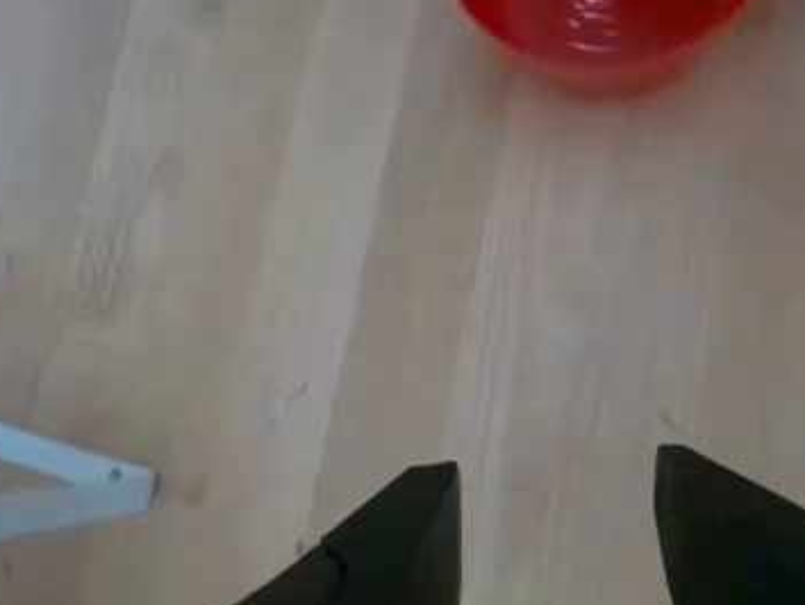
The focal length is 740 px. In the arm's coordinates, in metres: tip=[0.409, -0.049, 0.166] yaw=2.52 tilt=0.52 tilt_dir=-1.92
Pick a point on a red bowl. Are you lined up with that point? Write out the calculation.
Red bowl: at (603, 3)
Going straight down, the gripper lands at: (582, 463)
Error right in the image ≈ 0.013 m
Error up in the image ≈ 0.183 m
Image right, in the arm's axes = (cos(yaw), sin(yaw)) = (cos(2.52), sin(2.52)) = (-0.813, 0.582)
Image up, in the arm's axes = (-sin(yaw), cos(yaw)) = (-0.582, -0.813)
Move = error right × image right + error up × image up = 0.013 × (-0.813, 0.582) + 0.183 × (-0.582, -0.813) = (-0.117, -0.141) m
Target = tip + move = (0.409, -0.049) + (-0.117, -0.141) = (0.292, -0.190) m
Distance to move = √((-0.117)² + (-0.141)²) = 0.183 m
Lined up (within 0.02 m)? 0.183 ≥ 0.02, so no
